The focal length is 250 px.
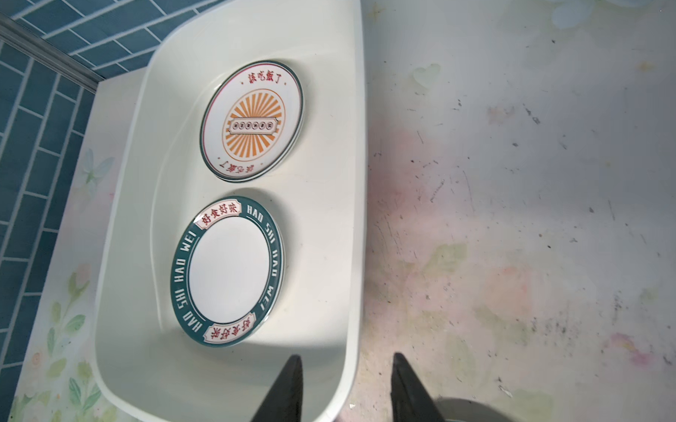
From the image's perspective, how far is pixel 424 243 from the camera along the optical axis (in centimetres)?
27.9

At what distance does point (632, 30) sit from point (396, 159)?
266mm

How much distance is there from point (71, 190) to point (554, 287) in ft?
2.723

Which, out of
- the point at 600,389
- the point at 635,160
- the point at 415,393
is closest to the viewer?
the point at 415,393

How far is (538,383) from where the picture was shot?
0.712ft

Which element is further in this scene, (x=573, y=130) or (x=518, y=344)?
(x=573, y=130)

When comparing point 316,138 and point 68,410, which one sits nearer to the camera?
point 316,138

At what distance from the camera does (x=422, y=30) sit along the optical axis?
0.349 m

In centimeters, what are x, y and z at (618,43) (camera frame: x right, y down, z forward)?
(29.4, -16.6, 26.8)

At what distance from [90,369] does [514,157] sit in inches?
26.45

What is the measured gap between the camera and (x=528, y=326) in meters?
0.230

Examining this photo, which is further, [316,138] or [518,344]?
[316,138]

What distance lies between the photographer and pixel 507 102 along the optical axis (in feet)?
0.948

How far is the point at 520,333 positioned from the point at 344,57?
36.7 centimetres

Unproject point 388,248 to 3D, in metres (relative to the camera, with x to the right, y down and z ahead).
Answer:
(0.059, 0.042, 0.290)

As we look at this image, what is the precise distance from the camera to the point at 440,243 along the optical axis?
10.78 inches

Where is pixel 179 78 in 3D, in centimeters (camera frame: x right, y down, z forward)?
(-24.5, -19.1, 40.4)

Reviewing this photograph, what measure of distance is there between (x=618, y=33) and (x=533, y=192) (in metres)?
0.185

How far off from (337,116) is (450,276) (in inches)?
9.45

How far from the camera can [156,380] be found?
0.272 metres

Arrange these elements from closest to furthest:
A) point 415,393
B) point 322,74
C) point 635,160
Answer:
point 415,393 → point 635,160 → point 322,74

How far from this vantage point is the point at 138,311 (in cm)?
32.9

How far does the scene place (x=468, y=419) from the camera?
0.745ft
